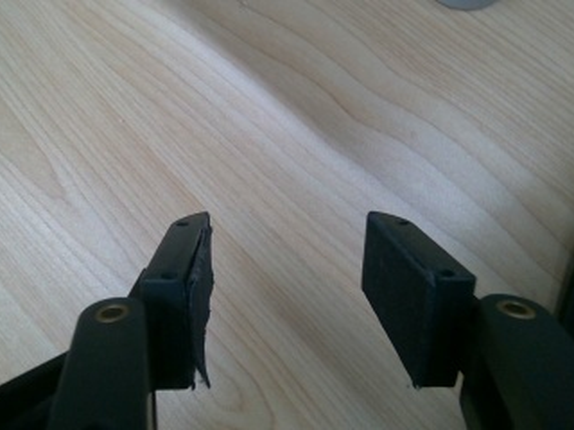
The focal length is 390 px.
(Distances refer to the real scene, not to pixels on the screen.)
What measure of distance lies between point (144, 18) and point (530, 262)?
0.617ft

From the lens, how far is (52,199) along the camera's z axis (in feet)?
0.493

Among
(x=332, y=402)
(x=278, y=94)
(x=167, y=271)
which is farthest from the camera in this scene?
(x=278, y=94)

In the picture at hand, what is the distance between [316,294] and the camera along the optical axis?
0.150 m

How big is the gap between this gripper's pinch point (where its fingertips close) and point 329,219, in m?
0.046

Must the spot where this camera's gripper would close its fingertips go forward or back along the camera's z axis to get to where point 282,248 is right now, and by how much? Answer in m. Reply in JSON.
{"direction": "forward", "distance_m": 0.039}

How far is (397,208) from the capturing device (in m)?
0.158

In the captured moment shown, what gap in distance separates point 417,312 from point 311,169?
0.296 feet

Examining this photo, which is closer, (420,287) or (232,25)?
(420,287)

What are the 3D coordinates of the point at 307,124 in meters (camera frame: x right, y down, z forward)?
(0.008, -0.037, 0.162)

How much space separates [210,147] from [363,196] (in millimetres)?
64

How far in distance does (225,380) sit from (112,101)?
122 millimetres

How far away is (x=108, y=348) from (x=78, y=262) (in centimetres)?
10.3

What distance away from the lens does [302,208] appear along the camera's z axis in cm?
15.5

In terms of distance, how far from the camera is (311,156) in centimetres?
15.9

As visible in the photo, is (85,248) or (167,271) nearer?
(167,271)

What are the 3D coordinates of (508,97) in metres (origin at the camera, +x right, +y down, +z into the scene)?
(0.091, -0.049, 0.168)

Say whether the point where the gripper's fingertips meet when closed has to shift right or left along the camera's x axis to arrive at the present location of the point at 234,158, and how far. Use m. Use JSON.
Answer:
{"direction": "left", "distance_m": 0.021}

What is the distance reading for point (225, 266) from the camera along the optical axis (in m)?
0.150

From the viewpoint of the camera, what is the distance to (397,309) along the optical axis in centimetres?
8.7

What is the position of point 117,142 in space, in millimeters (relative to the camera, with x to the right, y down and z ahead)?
(-70, -30, 156)

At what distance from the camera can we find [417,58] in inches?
6.68

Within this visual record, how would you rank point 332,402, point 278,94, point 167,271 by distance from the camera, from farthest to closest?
point 278,94 > point 332,402 > point 167,271

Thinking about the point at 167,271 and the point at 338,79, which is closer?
the point at 167,271

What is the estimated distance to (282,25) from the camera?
16.9 cm

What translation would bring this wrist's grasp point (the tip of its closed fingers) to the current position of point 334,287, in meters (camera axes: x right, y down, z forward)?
(0.018, 0.021, 0.038)

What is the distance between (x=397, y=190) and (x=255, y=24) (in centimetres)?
9.4
